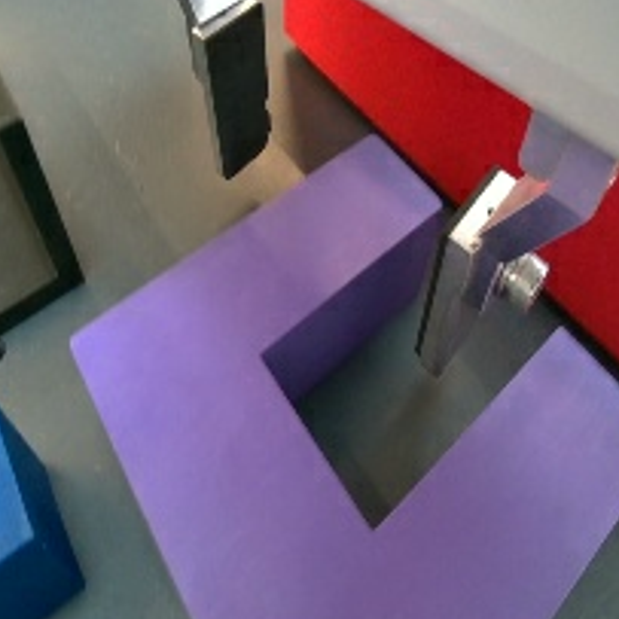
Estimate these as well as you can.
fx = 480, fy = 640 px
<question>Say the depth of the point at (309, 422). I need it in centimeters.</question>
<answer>About 13.8 centimeters</answer>
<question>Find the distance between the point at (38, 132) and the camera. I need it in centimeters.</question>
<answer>About 19.2 centimeters</answer>
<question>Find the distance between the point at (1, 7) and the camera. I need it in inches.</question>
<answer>About 9.2 inches</answer>
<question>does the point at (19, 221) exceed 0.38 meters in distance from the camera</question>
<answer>No</answer>
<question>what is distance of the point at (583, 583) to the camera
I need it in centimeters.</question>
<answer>About 12.0 centimeters</answer>
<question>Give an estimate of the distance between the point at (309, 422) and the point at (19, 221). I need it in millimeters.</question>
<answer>About 111 millimeters</answer>
